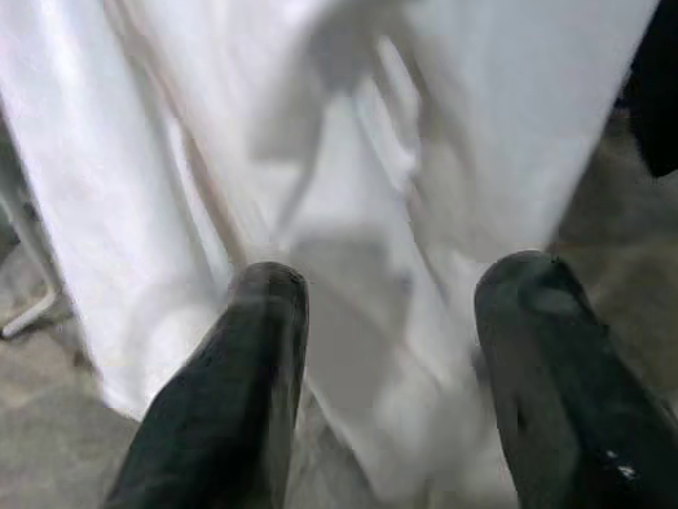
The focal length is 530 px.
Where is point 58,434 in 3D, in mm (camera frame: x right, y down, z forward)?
(-463, 298, 891)

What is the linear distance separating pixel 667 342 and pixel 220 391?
937 mm

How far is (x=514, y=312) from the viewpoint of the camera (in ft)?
0.265

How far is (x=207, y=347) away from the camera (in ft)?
0.236

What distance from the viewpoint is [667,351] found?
0.815m

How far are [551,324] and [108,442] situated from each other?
0.940 m

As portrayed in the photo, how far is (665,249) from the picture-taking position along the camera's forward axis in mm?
905

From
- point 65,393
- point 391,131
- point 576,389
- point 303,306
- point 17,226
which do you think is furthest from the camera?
point 65,393

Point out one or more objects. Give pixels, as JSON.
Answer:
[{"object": "white cloth", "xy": [365, 147]}]

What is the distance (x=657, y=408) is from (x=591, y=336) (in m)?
0.012

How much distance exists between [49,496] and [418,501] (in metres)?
0.570

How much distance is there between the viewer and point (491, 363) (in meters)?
0.089

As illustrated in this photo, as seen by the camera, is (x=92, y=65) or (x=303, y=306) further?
(x=92, y=65)

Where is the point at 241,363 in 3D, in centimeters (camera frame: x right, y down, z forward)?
(-1.2, 1.3, 6.6)

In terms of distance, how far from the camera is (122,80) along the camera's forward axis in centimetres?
17.7

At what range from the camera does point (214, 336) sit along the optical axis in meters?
0.075

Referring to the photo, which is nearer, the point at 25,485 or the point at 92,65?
the point at 92,65

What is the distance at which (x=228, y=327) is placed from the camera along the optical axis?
2.92 inches
